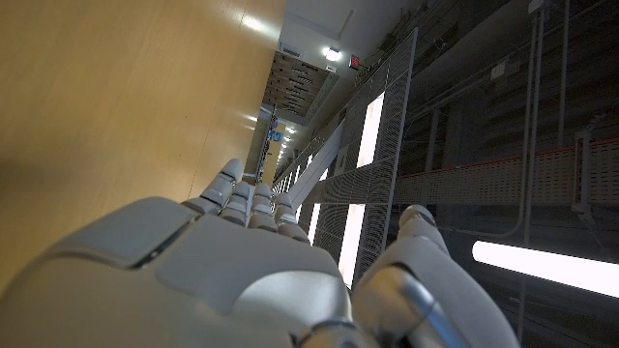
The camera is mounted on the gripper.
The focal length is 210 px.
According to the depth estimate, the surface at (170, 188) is 0.9 feet from the camera.
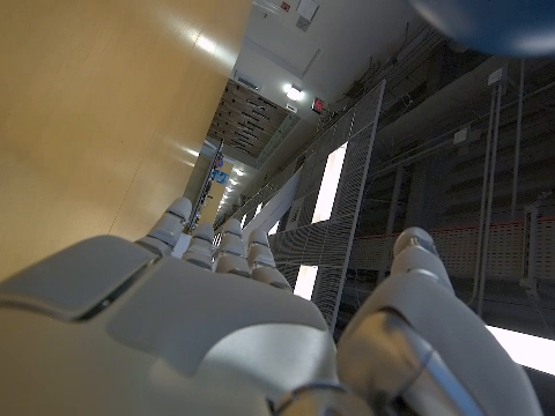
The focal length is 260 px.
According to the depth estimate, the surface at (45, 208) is 0.7 feet from the camera.
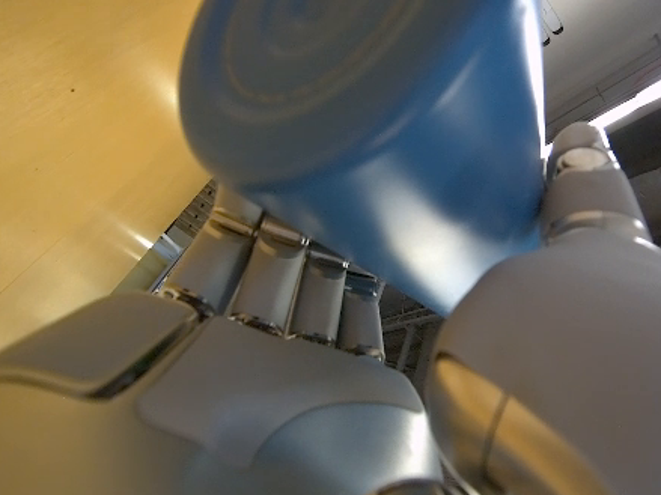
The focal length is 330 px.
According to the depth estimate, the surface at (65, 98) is 1.0 feet from the camera.
